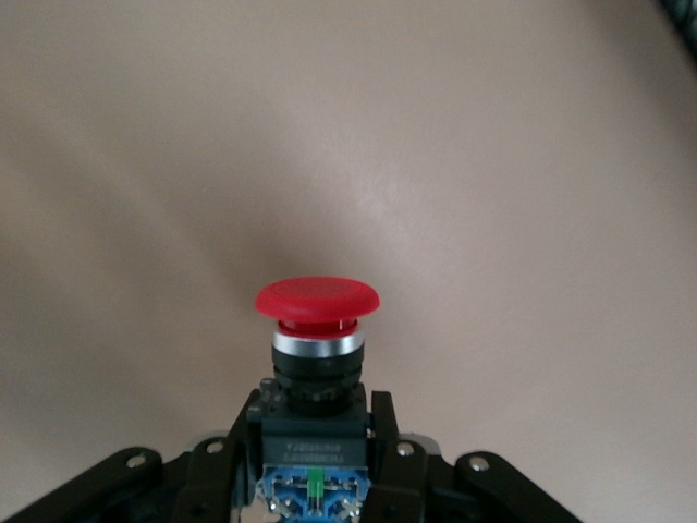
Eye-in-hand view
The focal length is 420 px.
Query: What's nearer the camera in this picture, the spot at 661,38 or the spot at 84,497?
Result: That's the spot at 84,497.
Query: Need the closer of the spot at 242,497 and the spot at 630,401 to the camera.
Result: The closer one is the spot at 242,497.
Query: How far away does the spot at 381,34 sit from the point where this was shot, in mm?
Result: 295 mm from the camera.
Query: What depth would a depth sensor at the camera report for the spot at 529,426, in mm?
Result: 347 mm or so.
